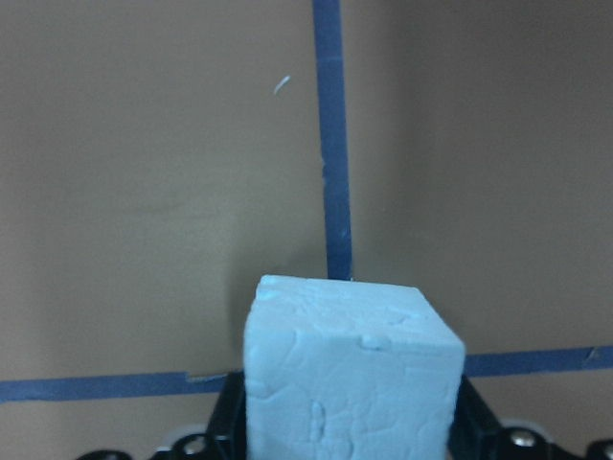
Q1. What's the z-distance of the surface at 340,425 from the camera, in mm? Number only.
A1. 121

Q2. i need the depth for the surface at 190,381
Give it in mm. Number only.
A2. 185

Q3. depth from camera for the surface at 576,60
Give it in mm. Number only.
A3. 164

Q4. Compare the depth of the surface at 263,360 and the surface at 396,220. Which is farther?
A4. surface at 396,220

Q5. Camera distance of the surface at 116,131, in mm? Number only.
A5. 168

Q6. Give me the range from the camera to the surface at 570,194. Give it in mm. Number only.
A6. 172

